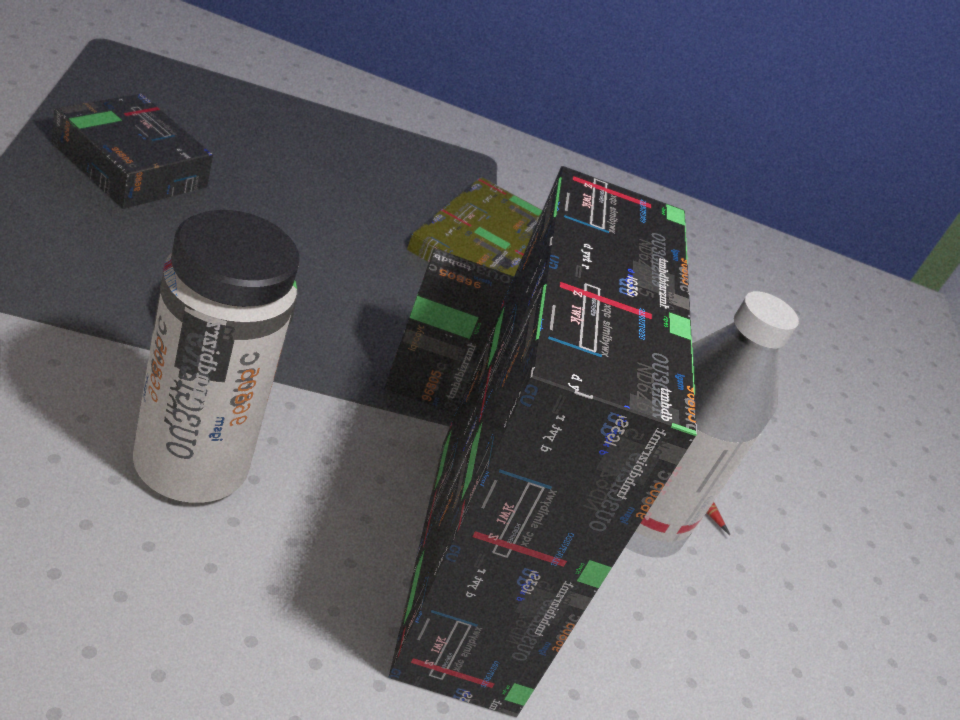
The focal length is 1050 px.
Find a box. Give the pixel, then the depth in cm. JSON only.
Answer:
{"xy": [131, 149], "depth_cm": 70.8}

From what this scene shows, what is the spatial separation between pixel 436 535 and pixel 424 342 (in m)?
0.154

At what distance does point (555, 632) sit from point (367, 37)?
2.547 feet

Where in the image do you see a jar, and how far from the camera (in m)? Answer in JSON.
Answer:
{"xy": [214, 353], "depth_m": 0.474}

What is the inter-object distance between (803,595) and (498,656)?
244 millimetres

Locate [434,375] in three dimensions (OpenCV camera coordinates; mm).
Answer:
(-28, 9, 641)

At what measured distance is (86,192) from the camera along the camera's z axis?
706mm

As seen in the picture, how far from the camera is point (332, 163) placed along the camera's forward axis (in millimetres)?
833

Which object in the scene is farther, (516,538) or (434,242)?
(434,242)

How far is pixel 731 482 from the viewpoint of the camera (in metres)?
0.698

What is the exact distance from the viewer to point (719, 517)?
0.655m

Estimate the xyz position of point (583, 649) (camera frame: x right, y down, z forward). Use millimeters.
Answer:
(55, 153, 555)

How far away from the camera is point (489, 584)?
0.454m

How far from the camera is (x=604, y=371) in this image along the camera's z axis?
398 millimetres

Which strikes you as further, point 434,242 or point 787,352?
point 787,352

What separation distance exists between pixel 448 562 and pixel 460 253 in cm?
35.9

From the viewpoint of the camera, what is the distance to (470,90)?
1097mm

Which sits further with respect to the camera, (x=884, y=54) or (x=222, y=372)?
(x=884, y=54)

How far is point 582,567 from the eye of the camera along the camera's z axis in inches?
17.32
